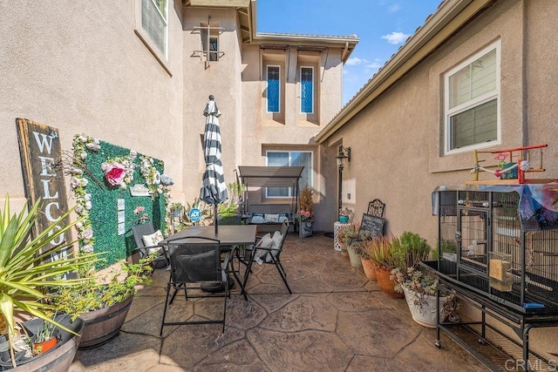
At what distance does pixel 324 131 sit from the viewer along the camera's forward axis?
26.1 feet

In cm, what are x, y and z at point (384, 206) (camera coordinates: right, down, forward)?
(231, 44, 504)

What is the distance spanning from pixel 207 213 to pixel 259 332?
541cm

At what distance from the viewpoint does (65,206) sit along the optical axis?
3.23 meters

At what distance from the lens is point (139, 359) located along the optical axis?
8.21 feet

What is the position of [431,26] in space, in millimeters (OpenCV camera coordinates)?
(2035, -2135, 3062)

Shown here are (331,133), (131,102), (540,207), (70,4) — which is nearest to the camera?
(540,207)

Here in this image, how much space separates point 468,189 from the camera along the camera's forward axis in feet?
7.31

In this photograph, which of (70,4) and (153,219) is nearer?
(70,4)

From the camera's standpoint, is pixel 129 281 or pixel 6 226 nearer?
pixel 6 226

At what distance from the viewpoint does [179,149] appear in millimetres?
7738

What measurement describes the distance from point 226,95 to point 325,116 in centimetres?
404

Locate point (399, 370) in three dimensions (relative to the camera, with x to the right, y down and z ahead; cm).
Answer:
(122, 187, 232)

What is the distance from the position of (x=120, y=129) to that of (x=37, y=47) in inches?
72.5

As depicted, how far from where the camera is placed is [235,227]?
4965 mm

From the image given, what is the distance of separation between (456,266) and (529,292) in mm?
573

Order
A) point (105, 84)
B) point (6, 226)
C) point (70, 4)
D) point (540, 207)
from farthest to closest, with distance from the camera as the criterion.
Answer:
point (105, 84) → point (70, 4) → point (6, 226) → point (540, 207)

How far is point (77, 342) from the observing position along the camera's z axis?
86.3 inches

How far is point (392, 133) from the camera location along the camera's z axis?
4.73 meters

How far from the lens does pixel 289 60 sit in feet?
30.2

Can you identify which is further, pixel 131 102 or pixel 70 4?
pixel 131 102

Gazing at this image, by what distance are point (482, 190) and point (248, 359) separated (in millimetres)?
2873

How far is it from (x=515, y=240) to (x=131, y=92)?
6593mm
